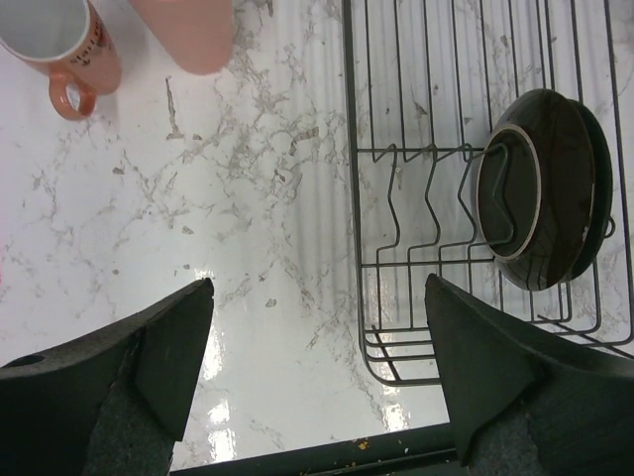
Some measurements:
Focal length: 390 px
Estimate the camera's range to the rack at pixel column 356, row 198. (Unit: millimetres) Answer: about 370 mm
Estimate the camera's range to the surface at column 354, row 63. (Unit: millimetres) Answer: about 394 mm
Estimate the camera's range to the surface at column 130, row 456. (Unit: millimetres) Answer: about 86 mm
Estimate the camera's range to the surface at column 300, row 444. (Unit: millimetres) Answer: about 363 mm
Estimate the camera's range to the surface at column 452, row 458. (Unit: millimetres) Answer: about 378 mm
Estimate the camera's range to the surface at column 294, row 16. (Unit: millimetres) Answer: about 390 mm
